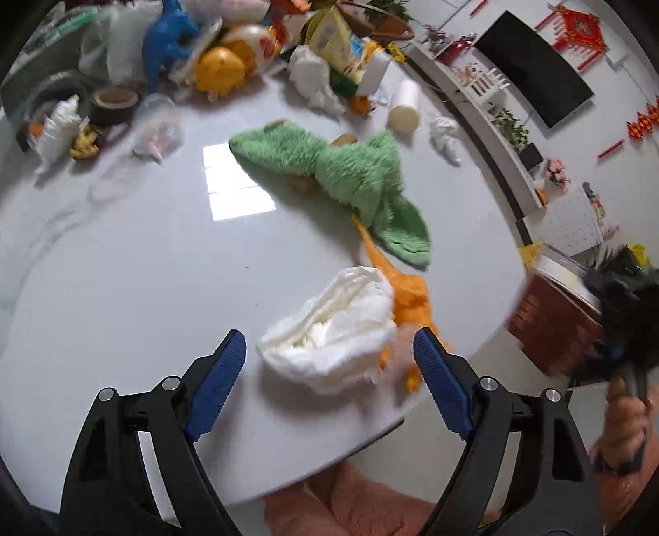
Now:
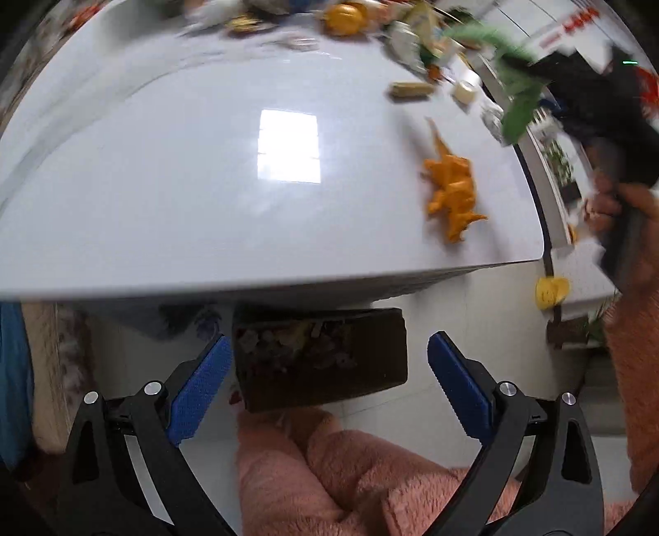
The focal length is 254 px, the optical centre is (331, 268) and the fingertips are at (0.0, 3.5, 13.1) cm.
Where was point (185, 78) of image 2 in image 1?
[40, 276]
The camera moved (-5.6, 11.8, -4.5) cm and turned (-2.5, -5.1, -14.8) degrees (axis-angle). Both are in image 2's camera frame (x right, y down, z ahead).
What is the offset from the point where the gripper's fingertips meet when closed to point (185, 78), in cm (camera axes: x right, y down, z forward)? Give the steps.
Same point in image 1: (40, 276)
Lens distortion: too large to triangulate
Estimated depth: about 14.9 cm
Right of the camera: about -12.8 cm
Down from the camera: about -16.7 cm
Offset = (right, down, depth) - fingertips = (-12.8, -16.7, 14.9) - (0.0, 3.5, 13.1) = (-12.8, -20.2, 1.8) cm
Would closing now pinch that exact spot? no
